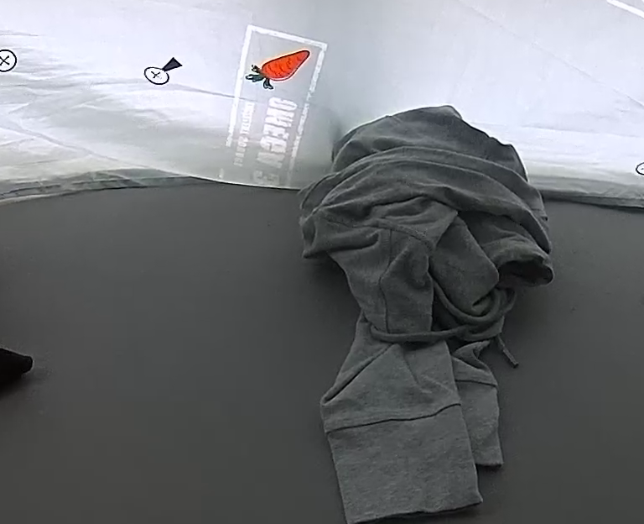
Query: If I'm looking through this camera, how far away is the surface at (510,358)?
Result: About 51.2 centimeters.
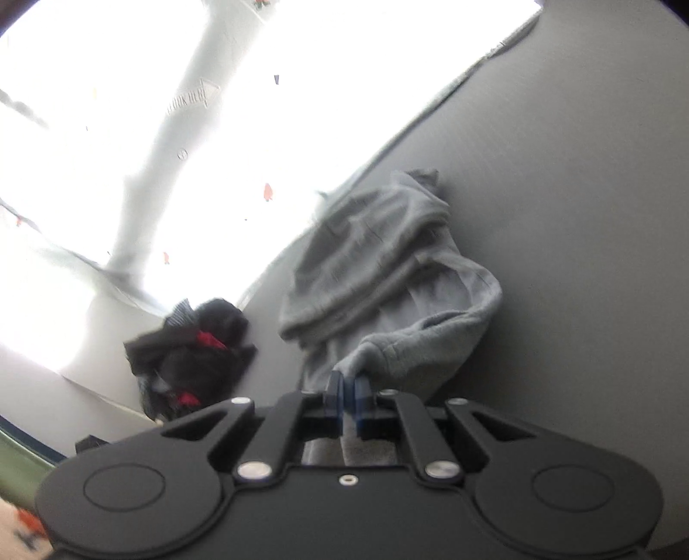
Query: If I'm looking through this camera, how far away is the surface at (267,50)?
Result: About 47.7 centimeters.
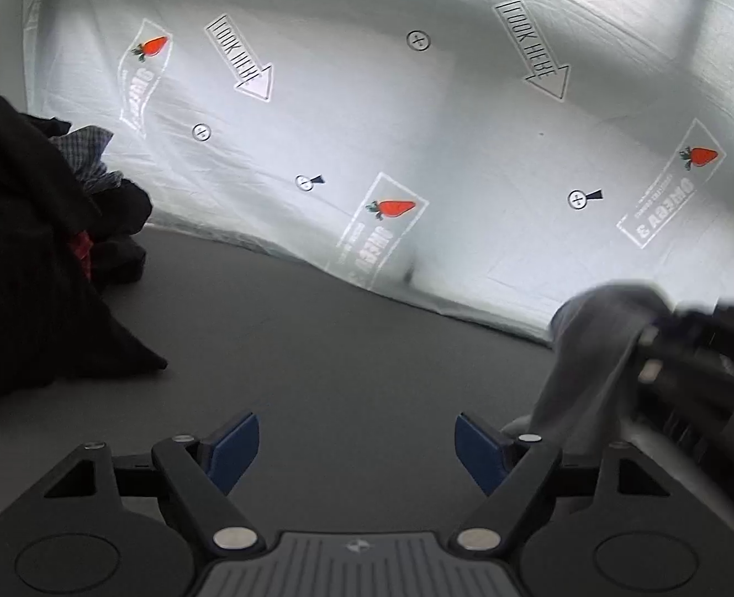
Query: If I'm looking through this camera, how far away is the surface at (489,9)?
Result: About 42.3 centimeters.
